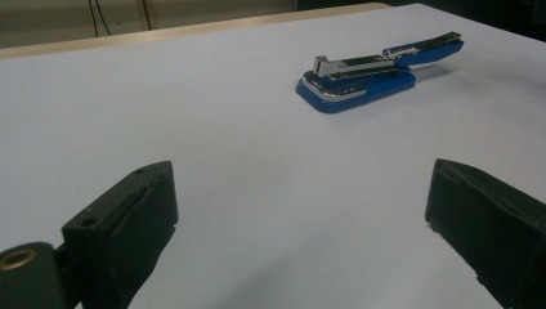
Camera-to-stapler at x=366, y=72 range? Answer in centimetres. -> Estimated at 28 cm.
Which one is less deep in the scene, the spot at x=75, y=103 or the spot at x=49, y=27? -> the spot at x=75, y=103
Depth ordering question: the spot at x=79, y=31 in front of the spot at x=112, y=99 relative to the camera? (yes/no) -> No
At what distance from the camera does the spot at x=113, y=228 appear? Answer in centimetres. -> 6 cm.
